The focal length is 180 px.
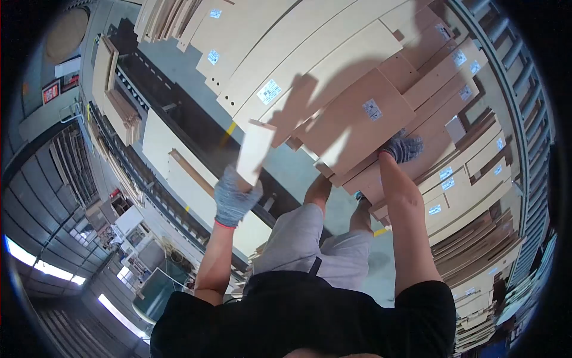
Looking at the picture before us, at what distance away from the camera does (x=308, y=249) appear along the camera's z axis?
0.600 meters

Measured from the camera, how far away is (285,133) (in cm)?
48.9

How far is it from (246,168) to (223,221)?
5.45 inches

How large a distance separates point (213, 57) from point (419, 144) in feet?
2.445

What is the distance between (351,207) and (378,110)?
96.0cm

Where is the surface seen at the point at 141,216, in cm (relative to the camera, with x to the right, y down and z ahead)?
(-303.8, 66.8, 307.4)

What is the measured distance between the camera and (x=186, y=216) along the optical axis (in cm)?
230.9

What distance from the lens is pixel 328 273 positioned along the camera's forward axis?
0.538 metres

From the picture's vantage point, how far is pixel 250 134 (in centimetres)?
32.2

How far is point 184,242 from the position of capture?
215.7 centimetres

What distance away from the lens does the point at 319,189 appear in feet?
3.082

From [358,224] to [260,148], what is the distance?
0.779 meters

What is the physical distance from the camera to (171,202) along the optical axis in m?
2.362

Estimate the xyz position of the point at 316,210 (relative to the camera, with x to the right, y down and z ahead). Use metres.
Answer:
(0.142, 0.104, 0.750)

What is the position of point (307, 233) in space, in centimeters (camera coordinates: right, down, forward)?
(9.2, 16.9, 63.5)

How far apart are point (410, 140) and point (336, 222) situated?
1009mm

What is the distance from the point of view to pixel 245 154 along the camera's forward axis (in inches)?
13.80
